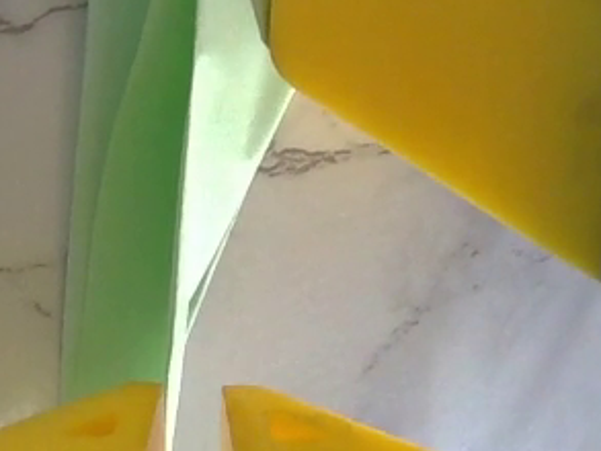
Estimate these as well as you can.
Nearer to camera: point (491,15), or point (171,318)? Of point (171,318) and point (491,15), the one nearer the lens is point (491,15).
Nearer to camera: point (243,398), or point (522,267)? Of point (522,267) and point (243,398), the one nearer the lens is point (243,398).
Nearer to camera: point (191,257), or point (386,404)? Of point (386,404) and point (191,257), the one nearer the lens is point (191,257).
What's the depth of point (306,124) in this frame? Point (306,124) sits 0.123 m from the camera.
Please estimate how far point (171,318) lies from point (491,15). As the crow flies, point (171,318) to point (491,15) is 0.061 m.
